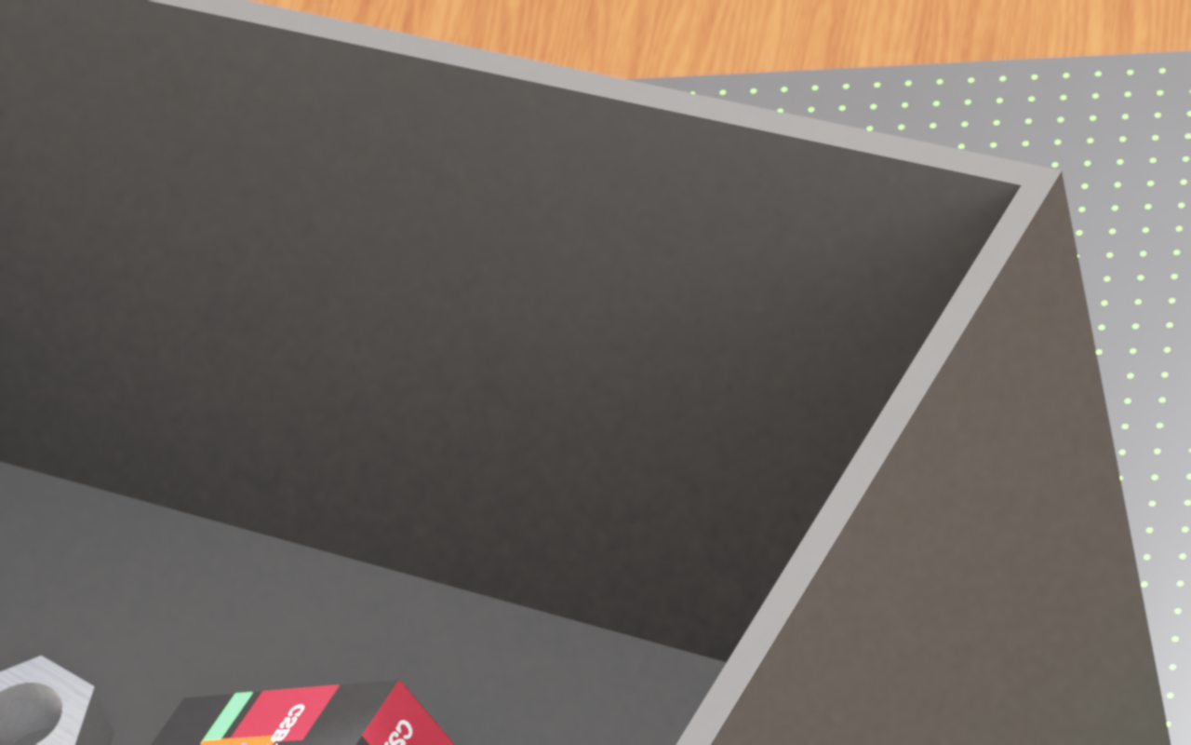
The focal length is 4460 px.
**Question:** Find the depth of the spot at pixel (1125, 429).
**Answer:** I'd estimate 49.7 in.

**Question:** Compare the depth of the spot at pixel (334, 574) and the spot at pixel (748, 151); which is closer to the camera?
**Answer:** The spot at pixel (748, 151) sits closer.

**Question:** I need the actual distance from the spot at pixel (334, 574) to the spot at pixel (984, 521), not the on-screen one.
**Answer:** The distance is about 12.1 in.

